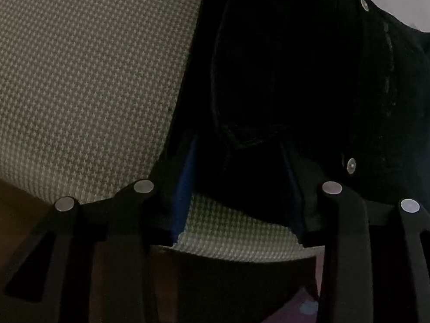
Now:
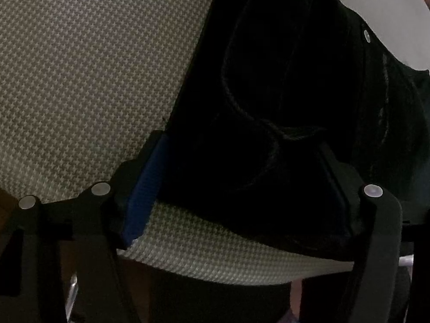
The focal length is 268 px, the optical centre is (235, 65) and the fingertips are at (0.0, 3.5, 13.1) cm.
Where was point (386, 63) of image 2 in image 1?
[387, 31]
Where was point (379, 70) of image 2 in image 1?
[381, 39]
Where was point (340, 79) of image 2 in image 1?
[335, 49]
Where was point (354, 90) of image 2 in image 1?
[351, 59]
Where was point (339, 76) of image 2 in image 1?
[334, 46]
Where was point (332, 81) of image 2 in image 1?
[327, 52]
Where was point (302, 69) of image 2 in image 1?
[295, 45]
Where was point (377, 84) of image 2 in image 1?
[379, 53]
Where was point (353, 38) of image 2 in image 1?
[343, 13]
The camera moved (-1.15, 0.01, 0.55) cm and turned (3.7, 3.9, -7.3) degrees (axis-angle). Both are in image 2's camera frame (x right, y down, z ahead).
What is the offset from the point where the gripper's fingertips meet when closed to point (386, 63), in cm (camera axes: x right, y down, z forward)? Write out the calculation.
Same point in image 1: (387, 31)
Lens distortion: large, but it has little effect on this depth
With the camera's turn undone = (387, 31) rotated by (-3.7, -3.9, 7.3) degrees = (365, 67)
Shift in x = 365 - 386 = -21 px
Pixels from centre = 365 - 235 = 130 px
Depth = (focal length * move right - pixels from centre * move ahead) / shift = (268 * (-1.15) - 130 * 0.55) / (-21) = (-308.2 - 71.5) / (-21) = -379.7 / (-21) = 18.1 cm
Right of the camera: about 11.5 cm
Down from the camera: about -0.1 cm
From the fingertips = (right, down, depth) - fingertips = (11.5, -0.1, 18.1) - (0.0, 3.5, 13.1) = (11.5, -3.6, 5.0) cm
If I closed now, would that point be between the fingertips? no
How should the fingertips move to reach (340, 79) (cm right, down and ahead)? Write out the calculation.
Same point in image 1: (335, 49)
Lens distortion: small
With the camera's turn undone = (335, 49) rotated by (-3.7, -3.9, 7.3) degrees = (315, 78)
Shift in x = 315 - 340 = -25 px
Pixels from centre = 315 - 235 = 80 px
Depth = (focal length * move right - pixels from centre * move ahead) / shift = (268 * (-1.15) - 80 * 0.55) / (-25) = (-308.2 - 44) / (-25) = -352.2 / (-25) = 14.1 cm
Right of the camera: about 5.9 cm
Down from the camera: about 0.8 cm
From the fingertips = (right, down, depth) - fingertips = (5.9, 0.8, 14.1) - (0.0, 3.5, 13.1) = (5.9, -2.7, 1.0) cm
If I closed now, would that point be between the fingertips? no
